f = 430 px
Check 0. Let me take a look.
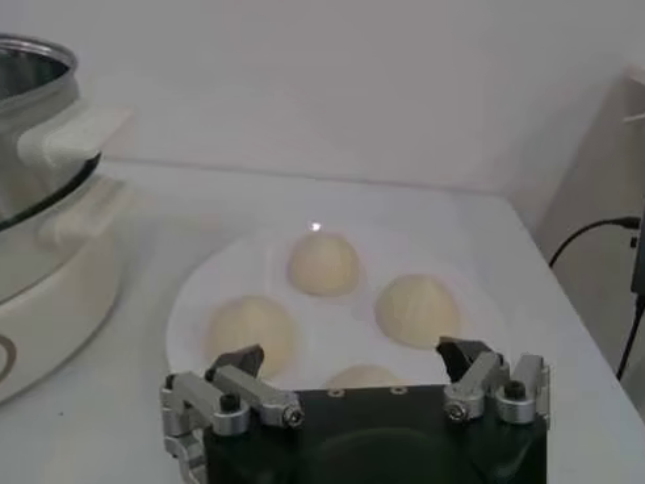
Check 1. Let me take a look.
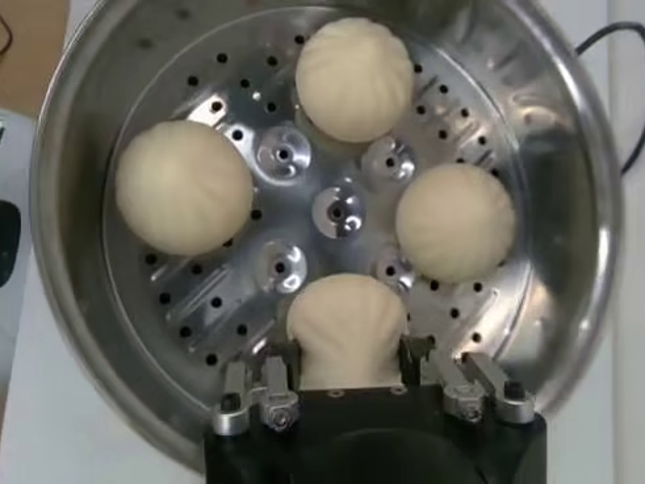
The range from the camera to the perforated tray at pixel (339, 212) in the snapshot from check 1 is 28.8 centimetres.
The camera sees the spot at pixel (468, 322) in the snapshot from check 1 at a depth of 28.5 centimetres.
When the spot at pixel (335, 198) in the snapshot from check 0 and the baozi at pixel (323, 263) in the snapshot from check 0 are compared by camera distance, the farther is the spot at pixel (335, 198) in the snapshot from check 0.
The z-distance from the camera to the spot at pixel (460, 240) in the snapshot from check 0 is 58.3 centimetres.
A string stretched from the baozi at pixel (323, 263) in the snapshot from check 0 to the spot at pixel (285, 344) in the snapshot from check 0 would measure 12.3 centimetres.
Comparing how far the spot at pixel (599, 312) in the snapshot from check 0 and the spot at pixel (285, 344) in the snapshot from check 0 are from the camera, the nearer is the spot at pixel (285, 344) in the snapshot from check 0.
